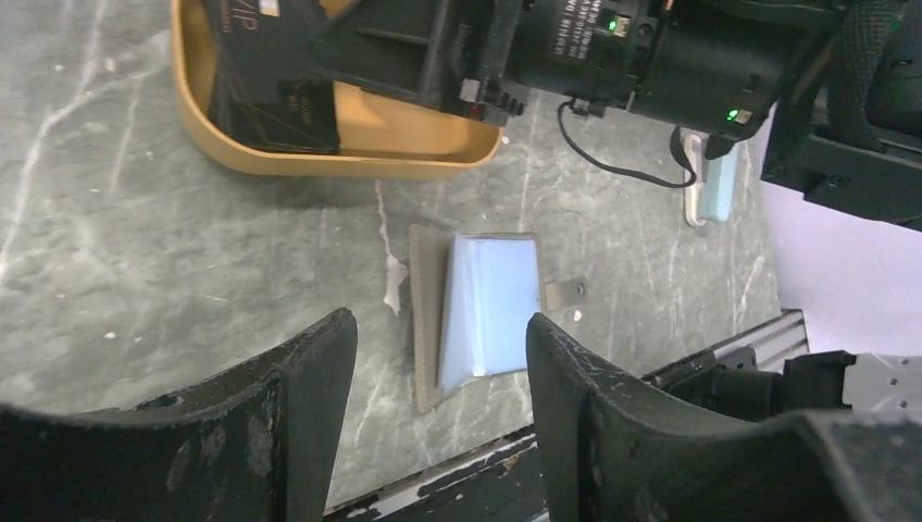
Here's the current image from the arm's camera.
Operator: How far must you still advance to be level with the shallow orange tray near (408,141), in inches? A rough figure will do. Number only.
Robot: 7
